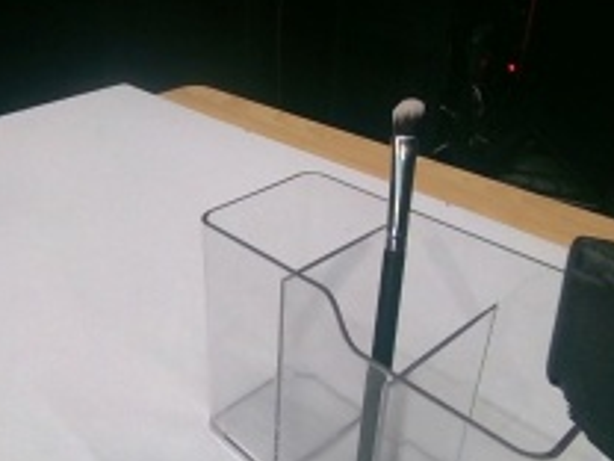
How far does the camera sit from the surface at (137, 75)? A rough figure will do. 1.41 metres.
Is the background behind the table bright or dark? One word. Dark
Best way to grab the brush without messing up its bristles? Grip it by the handle
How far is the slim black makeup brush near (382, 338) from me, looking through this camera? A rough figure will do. 0.23 metres.
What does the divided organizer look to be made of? Clear plastic, probably acrylic
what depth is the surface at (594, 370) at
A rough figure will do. 0.09 metres.
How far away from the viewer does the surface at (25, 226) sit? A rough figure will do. 0.42 metres.
